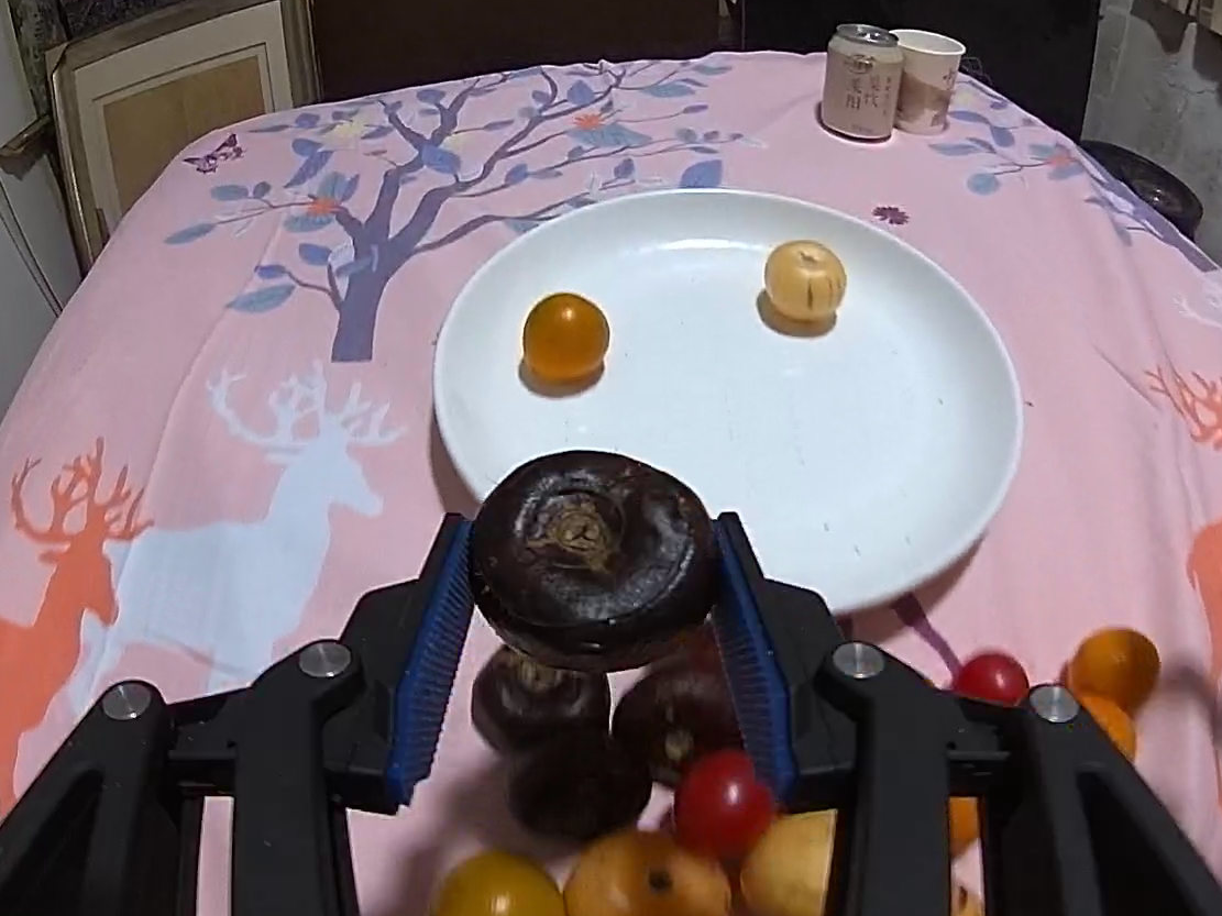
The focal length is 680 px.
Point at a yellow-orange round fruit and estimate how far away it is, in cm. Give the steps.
Pixel: (564, 329)
Opposite edges: (566, 293), (566, 383)
Size in the image = 383 - 293 = 90 px
True size ≈ 3.9 cm
Distance = focal length · true size / size in the image = 680 · 3.9 / 90 = 29.5 cm
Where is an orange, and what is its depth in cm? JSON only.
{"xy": [1114, 666], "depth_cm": 16.3}
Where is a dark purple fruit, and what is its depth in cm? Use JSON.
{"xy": [576, 785], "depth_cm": 15.7}
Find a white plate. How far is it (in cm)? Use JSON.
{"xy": [863, 448], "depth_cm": 27.2}
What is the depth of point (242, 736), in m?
0.06
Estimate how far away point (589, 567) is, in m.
0.10
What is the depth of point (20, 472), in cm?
26.2
